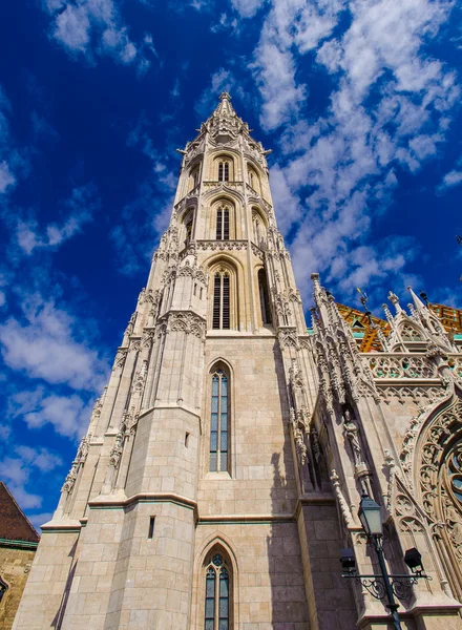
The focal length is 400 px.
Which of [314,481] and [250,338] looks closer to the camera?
[314,481]

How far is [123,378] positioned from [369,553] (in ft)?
34.9

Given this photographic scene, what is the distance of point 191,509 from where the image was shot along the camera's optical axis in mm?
10766

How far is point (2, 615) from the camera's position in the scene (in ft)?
53.6

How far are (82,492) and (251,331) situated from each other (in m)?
9.08

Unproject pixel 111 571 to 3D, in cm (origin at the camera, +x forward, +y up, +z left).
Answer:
(954, -605, 281)

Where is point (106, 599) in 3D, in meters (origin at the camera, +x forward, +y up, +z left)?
(9.19, -6.45, 2.82)

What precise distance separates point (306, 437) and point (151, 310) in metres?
9.37

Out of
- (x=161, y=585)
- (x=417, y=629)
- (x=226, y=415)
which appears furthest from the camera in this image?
(x=226, y=415)

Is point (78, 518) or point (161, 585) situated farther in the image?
point (78, 518)

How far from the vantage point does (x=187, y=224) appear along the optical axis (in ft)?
84.5

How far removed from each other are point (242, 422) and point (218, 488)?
2.50 meters

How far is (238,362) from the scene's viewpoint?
16.2 metres

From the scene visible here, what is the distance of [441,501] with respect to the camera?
9.29 meters

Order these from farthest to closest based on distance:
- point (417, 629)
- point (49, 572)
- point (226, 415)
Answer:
point (226, 415) → point (49, 572) → point (417, 629)

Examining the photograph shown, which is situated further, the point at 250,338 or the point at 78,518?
the point at 250,338

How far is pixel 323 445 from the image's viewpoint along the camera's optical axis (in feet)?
38.8

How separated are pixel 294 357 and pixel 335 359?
4.46 meters

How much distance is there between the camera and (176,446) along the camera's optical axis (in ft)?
38.0

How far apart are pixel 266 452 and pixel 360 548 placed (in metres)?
5.58

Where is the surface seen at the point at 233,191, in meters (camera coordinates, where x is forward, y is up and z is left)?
(26.25, 8.00, -0.17)

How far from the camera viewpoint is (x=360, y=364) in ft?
36.1

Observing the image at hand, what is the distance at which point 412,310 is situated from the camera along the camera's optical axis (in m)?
23.6
